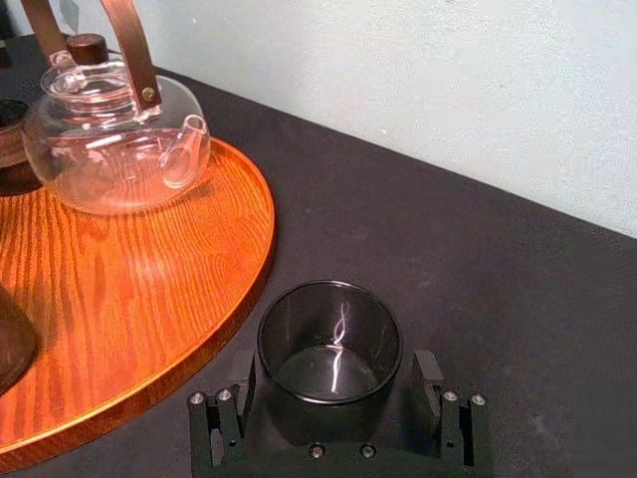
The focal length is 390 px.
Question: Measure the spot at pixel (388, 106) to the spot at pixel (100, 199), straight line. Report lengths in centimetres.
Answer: 27.8 cm

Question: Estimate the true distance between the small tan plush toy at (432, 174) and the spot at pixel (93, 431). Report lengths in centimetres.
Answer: This image doesn't seem to have a small tan plush toy in it.

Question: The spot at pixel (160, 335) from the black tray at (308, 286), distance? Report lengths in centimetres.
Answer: This image doesn't seem to have a black tray in it.

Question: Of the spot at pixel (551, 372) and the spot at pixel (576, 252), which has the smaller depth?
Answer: The spot at pixel (551, 372)

